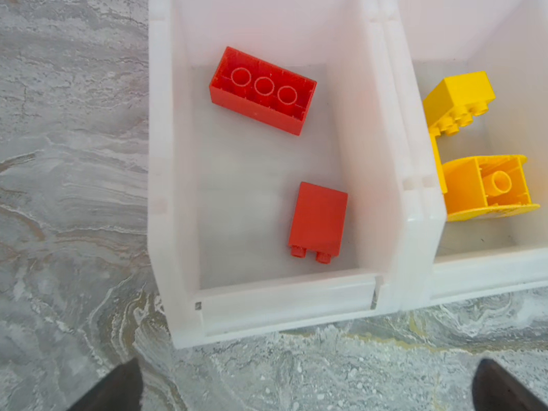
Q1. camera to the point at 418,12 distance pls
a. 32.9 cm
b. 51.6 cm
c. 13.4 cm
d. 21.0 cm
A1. d

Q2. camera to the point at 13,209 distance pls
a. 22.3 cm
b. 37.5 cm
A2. a

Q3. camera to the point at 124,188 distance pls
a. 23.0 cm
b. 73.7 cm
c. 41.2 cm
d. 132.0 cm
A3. a

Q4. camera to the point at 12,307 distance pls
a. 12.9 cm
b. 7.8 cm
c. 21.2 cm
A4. c

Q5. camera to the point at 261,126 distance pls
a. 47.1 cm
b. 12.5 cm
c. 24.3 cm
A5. c

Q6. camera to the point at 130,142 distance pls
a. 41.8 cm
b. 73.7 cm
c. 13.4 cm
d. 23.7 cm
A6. d

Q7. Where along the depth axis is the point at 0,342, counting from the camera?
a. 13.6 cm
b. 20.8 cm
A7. b

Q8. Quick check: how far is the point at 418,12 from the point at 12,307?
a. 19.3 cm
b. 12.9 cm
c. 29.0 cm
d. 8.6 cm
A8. c

